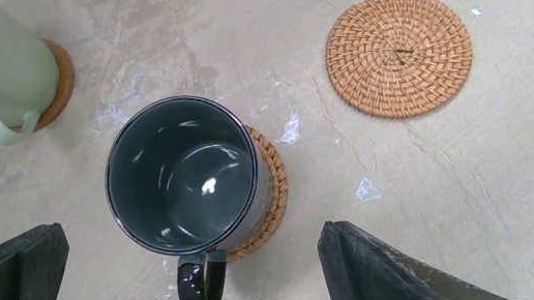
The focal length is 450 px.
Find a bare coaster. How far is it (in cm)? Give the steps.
Location: (398, 41)
Endpoints: (326, 55), (472, 55)
Span in pixels = 472 - 326 = 146 px
Actual span ~ 9.9 cm
Distance from the camera = focal length * actual span / span in pixels = 450 * 9.9 / 146 = 30.5 cm
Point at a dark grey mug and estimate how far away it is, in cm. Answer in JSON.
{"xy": [187, 171], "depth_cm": 33.0}
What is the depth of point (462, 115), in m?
0.304
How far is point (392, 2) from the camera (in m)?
0.330
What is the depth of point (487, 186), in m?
0.290
